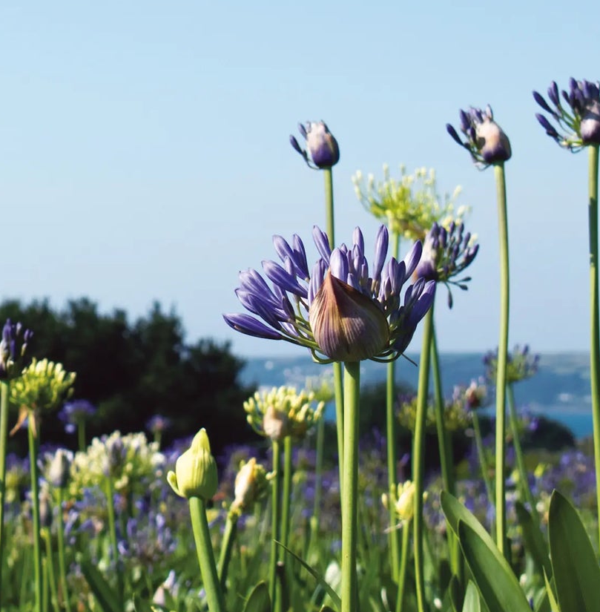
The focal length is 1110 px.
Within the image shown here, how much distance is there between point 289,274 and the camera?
149cm

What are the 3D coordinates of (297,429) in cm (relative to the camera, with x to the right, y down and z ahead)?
(-1, 38, 337)

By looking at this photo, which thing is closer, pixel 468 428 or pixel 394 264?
pixel 394 264

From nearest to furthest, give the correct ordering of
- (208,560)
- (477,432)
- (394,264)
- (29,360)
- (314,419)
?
(394,264), (208,560), (29,360), (314,419), (477,432)

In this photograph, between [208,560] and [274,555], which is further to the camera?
[274,555]

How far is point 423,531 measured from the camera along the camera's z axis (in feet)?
11.8

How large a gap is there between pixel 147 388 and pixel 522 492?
26.9 meters

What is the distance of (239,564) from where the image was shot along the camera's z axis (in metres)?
5.41

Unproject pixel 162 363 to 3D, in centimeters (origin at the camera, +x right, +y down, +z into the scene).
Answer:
(-397, 167, 3159)

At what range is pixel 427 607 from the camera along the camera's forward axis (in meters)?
3.27

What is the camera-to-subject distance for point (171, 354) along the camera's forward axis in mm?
31959

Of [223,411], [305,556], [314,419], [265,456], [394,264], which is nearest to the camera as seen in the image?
[394,264]

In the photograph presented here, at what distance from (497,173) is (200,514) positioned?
1.29 metres

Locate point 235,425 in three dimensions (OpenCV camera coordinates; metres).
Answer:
(-1.80, 3.34, 30.77)

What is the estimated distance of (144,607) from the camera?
102 inches

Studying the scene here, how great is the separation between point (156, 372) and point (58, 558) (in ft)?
90.5

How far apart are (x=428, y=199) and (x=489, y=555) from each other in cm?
159

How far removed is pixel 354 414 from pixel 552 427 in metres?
40.9

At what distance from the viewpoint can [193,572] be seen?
5.61 m

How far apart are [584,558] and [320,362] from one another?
0.93 metres

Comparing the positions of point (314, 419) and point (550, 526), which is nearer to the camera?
point (550, 526)

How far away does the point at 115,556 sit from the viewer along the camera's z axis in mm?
4845

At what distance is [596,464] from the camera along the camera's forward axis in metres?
2.80
